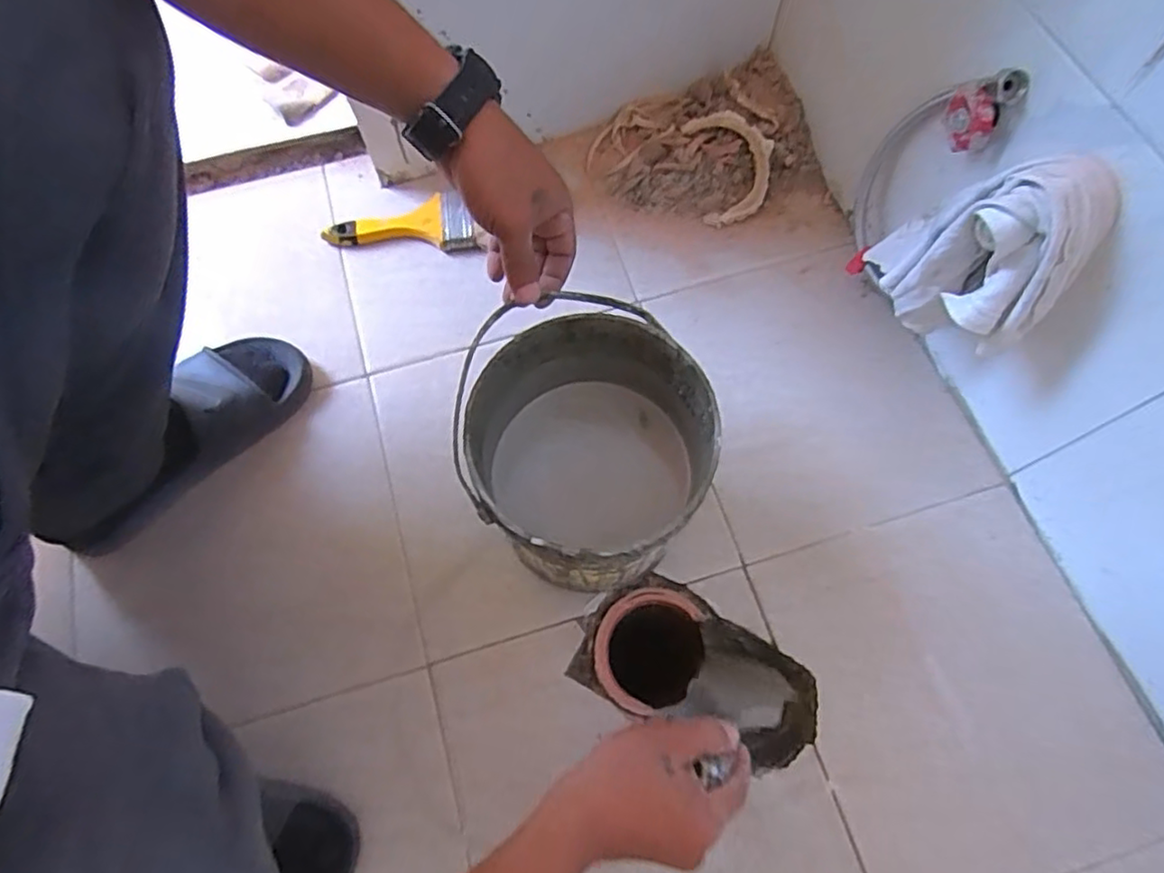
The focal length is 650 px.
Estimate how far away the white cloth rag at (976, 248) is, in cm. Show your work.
Endpoints: (895, 315), (1120, 185)
True size ~ 20.5 cm
Size in the image = sqrt((1120 - 895)**2 + (315 - 185)**2) = 260 px
Depth = focal length * true size / size in the image = 650 * 20.5 / 260 = 51.2 cm
